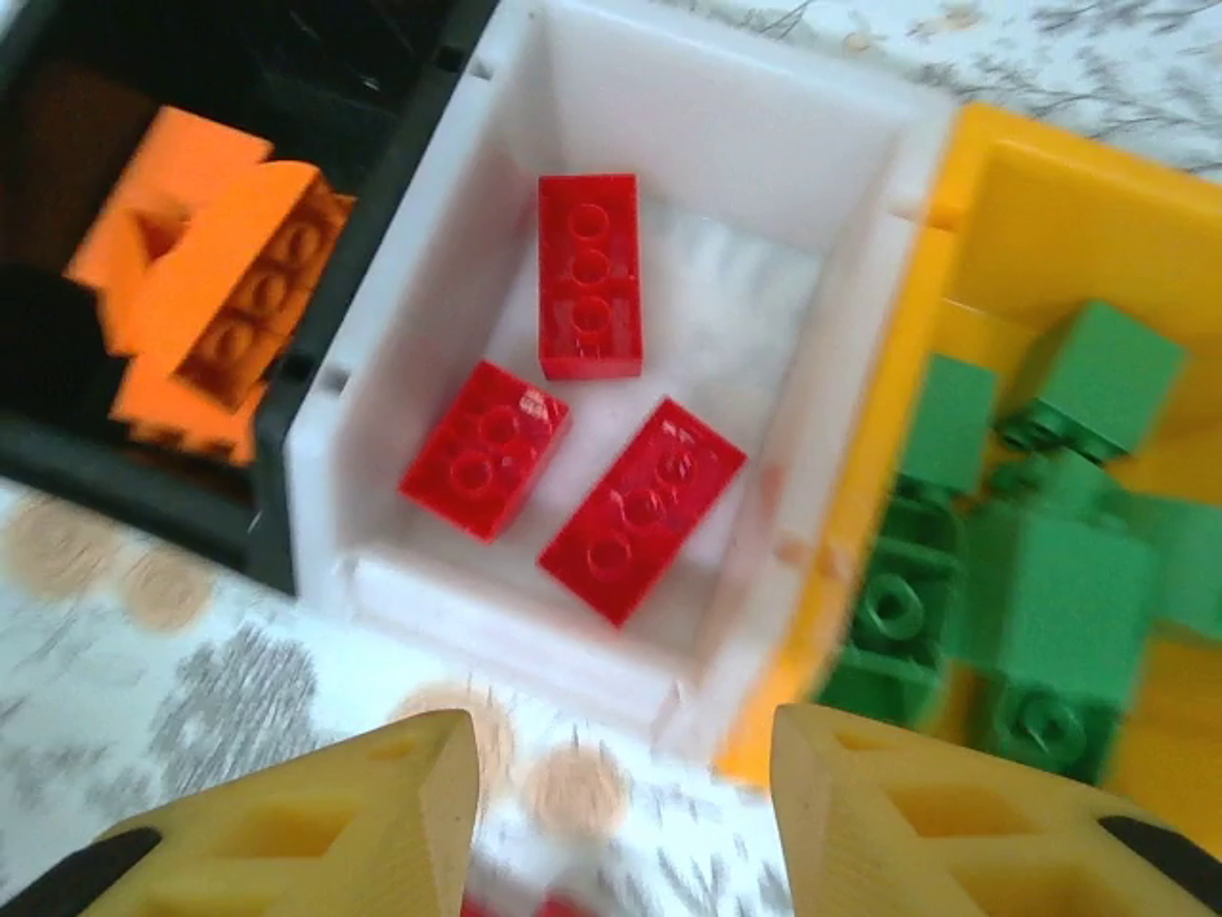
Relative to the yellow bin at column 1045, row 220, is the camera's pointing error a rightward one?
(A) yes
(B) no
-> (B)
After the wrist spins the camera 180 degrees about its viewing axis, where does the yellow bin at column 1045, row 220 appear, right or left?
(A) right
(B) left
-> (B)
